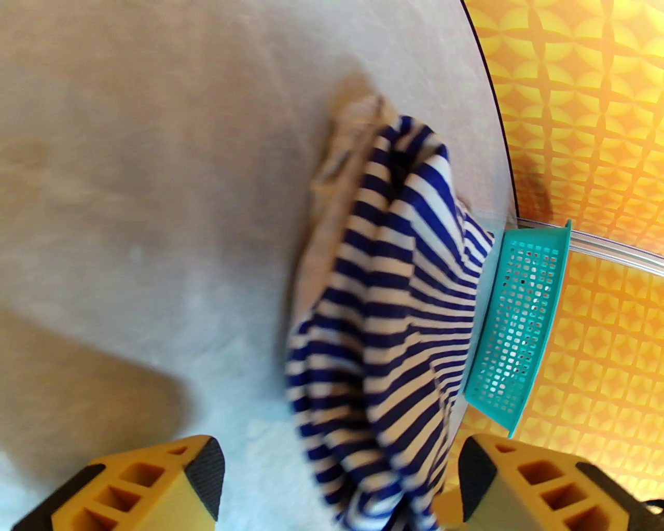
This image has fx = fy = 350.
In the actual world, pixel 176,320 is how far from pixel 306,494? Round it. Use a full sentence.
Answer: Measured point to point, pixel 176,320 and pixel 306,494 are 15 cm apart.
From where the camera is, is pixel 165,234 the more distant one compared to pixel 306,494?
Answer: No
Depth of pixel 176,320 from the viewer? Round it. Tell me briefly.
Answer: The range from the camera to pixel 176,320 is 9 cm.
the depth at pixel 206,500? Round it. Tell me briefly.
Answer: The picture puts pixel 206,500 at a depth of 7 cm.
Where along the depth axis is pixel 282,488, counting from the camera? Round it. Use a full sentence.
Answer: Relative to the camera, pixel 282,488 sits at a depth of 15 cm.
